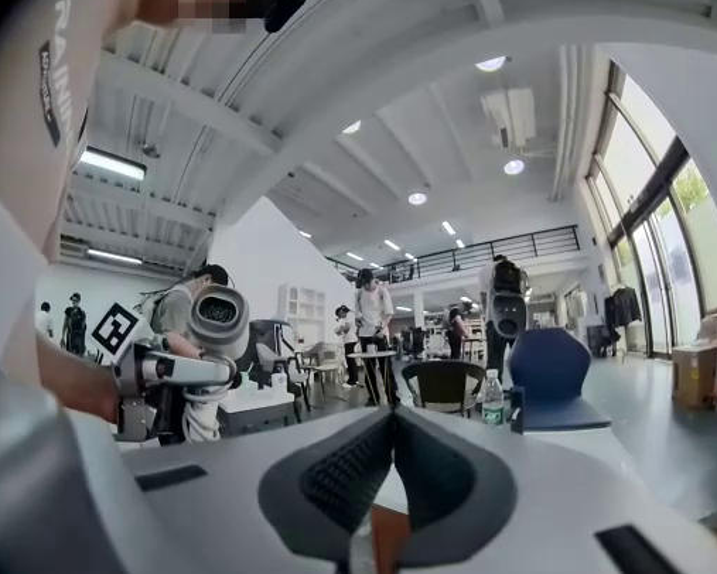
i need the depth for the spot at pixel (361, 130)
5.2 m
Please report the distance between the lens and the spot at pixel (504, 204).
5.7 m
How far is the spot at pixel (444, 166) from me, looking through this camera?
6.0 m
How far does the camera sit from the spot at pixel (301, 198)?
7.9 m
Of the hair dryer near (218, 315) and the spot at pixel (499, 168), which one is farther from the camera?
The spot at pixel (499, 168)
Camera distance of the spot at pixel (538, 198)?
5.1 m
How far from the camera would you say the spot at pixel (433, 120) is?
4.6 m
